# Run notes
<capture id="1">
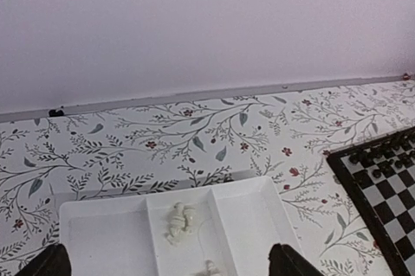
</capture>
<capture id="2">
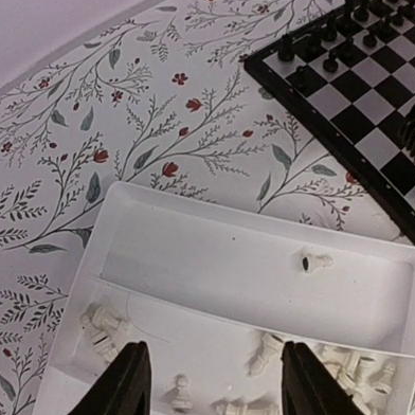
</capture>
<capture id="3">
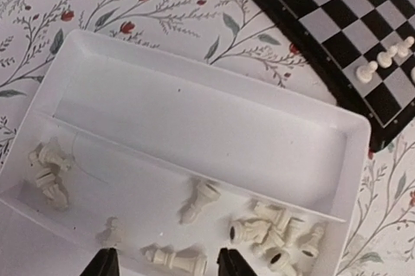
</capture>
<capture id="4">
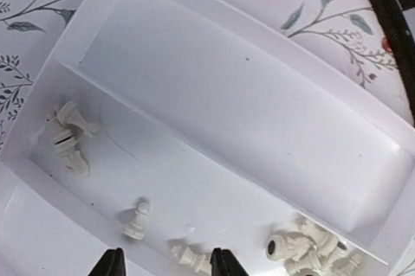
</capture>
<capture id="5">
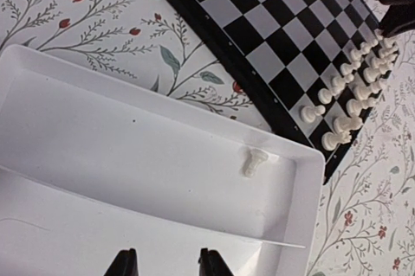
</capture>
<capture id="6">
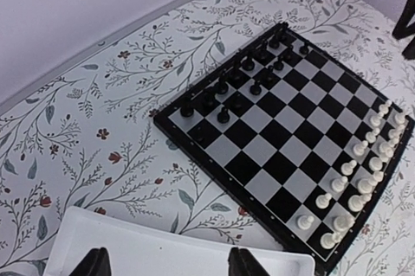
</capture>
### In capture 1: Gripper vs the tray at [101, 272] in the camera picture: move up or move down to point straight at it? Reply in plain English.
The gripper should go down.

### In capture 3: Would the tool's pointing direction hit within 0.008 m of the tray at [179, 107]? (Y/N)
N.

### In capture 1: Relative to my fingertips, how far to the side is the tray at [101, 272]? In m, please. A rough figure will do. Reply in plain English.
Around 0.08 m to the left.

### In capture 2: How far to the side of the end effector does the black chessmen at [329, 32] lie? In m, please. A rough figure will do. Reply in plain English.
0.12 m to the right or so.

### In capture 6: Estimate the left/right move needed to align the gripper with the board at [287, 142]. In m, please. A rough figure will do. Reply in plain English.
Best guess: 0.14 m to the right.

